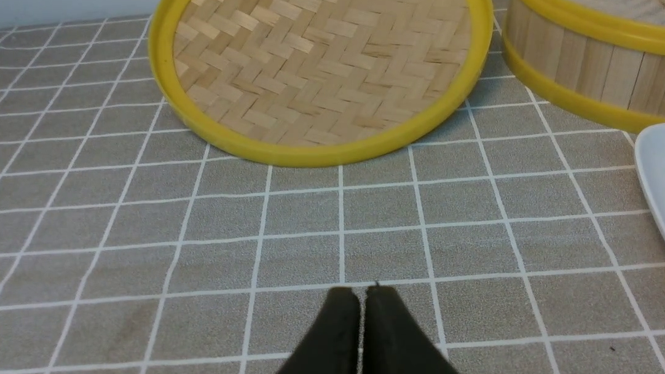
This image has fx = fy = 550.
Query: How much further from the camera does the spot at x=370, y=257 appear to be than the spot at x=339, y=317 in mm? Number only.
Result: 205
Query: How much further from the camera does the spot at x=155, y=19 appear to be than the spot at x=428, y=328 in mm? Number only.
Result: 166
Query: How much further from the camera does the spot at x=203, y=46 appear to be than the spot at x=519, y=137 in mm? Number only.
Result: 66
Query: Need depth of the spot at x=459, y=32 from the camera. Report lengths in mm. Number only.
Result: 409
